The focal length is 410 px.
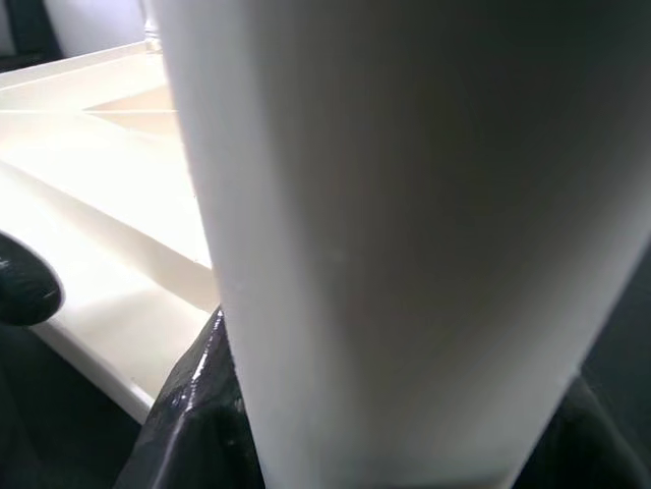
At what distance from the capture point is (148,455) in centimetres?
5.5

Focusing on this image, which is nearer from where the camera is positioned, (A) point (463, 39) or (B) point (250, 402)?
(A) point (463, 39)

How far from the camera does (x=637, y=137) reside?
4.5 centimetres

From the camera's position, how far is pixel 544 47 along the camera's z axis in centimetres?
3.9

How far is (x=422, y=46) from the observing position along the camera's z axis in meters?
0.04

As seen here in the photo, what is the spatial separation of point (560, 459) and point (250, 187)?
0.06 meters

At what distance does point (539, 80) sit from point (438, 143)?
1.1 cm

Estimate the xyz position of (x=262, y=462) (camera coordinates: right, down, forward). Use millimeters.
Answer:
(-10, 34, 62)

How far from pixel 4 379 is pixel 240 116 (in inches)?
6.92

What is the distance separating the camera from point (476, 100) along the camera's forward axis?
0.04 metres

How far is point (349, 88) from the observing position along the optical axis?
4.1 centimetres

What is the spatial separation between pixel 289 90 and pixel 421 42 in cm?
1.4

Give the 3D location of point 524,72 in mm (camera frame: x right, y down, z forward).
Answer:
(20, -16, 40)

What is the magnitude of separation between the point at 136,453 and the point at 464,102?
6.1cm

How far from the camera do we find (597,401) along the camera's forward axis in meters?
0.06

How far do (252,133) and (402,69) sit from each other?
0.02 metres

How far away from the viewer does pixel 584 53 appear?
0.04m

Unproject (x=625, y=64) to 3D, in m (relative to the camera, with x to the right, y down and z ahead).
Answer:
(0.030, -0.017, 0.041)

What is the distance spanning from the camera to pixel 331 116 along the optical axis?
43 mm
